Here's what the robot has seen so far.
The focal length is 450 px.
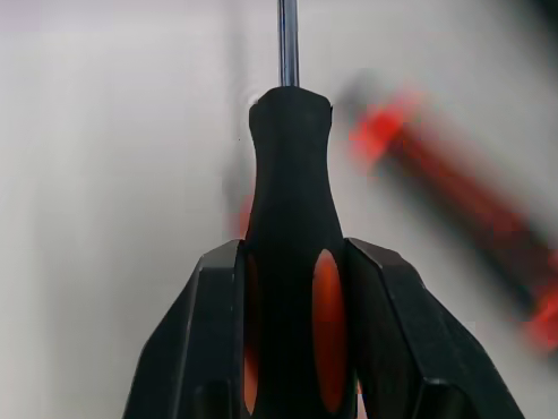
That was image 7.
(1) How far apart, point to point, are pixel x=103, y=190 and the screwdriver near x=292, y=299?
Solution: 0.081 m
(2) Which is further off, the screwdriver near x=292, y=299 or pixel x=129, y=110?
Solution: Pixel x=129, y=110 is deeper.
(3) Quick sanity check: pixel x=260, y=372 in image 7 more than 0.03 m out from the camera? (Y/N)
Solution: Y.
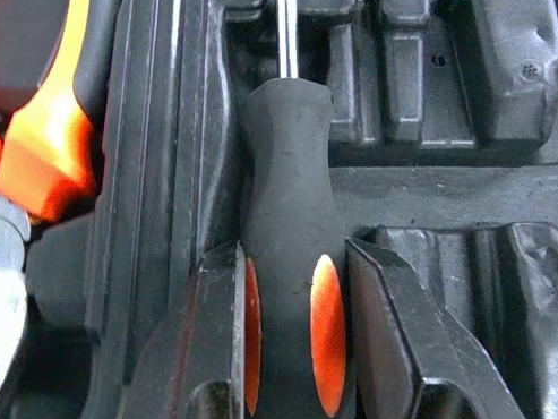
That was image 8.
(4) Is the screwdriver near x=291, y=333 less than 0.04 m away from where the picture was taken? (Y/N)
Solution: N.
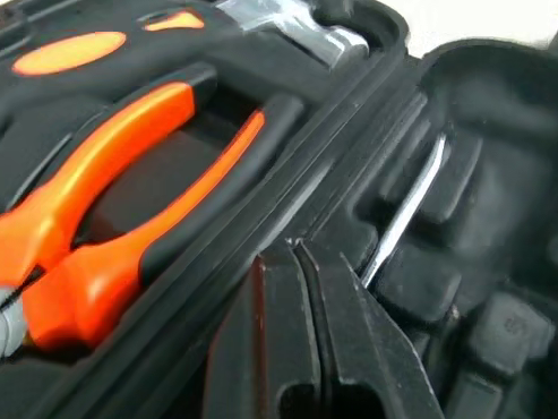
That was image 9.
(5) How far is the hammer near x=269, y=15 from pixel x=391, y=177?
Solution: 0.087 m
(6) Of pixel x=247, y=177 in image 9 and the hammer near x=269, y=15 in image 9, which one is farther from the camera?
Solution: The hammer near x=269, y=15 in image 9, I'd say.
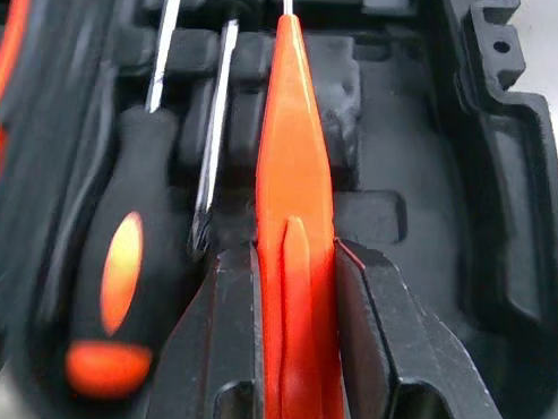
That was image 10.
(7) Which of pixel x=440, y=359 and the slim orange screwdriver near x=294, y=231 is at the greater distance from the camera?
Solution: It's the slim orange screwdriver near x=294, y=231.
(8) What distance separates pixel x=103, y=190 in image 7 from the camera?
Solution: About 0.137 m.
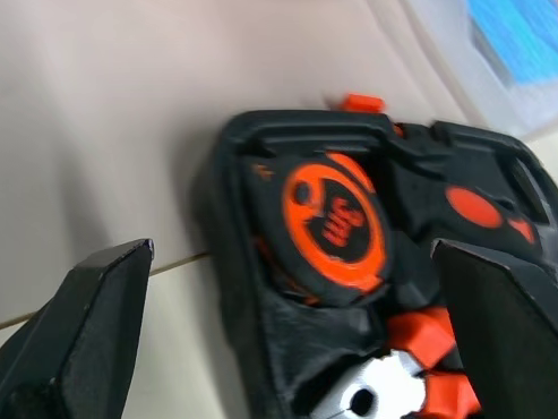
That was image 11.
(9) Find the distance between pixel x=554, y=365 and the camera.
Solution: It's about 0.066 m away.
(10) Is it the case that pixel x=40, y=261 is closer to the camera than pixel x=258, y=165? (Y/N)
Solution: Y.
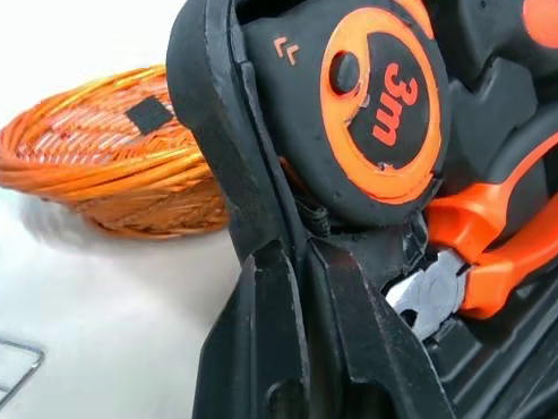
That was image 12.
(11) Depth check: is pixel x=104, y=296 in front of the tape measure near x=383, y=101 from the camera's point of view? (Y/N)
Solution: N.
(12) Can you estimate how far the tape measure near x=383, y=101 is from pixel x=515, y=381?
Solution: Somewhere around 0.095 m.
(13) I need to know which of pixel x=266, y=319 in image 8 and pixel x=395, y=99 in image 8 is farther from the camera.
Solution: Pixel x=395, y=99 in image 8 is further away.
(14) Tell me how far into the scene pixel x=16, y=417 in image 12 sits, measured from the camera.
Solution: Roughly 0.171 m from the viewpoint.
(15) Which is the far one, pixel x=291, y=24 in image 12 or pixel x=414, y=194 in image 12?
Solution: Pixel x=414, y=194 in image 12 is further away.
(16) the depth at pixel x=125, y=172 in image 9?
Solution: That's 0.115 m.
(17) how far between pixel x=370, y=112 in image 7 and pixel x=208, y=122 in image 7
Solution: I'd say 0.060 m.
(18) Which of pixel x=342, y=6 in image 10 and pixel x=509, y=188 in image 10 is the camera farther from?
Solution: Pixel x=342, y=6 in image 10 is farther.
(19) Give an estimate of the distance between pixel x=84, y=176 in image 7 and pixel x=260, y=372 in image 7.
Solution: Straight line: 0.089 m.
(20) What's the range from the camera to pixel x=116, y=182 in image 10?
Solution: 0.125 m or so.
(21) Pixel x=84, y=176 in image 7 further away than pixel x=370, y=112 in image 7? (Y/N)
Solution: N.
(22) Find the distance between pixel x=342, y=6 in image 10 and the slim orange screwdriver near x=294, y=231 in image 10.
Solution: They're about 0.111 m apart.
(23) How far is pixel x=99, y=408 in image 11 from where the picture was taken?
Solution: 0.067 m from the camera.
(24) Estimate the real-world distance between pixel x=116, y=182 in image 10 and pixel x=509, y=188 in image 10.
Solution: I get 0.111 m.
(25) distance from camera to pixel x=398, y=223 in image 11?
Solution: About 0.187 m from the camera.
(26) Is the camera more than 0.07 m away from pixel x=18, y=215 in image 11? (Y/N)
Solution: Y.
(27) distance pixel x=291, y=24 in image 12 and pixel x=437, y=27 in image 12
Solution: Just about 0.059 m.
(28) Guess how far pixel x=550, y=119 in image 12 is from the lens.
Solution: It's roughly 0.154 m from the lens.
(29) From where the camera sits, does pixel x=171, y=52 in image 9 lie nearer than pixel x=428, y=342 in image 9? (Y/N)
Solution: N.
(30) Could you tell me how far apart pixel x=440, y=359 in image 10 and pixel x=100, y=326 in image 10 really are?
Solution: I'd say 0.079 m.
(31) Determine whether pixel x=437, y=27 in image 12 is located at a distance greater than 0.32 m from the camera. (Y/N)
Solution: N.
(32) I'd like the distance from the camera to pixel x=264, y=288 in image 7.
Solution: The camera is 0.087 m from pixel x=264, y=288 in image 7.
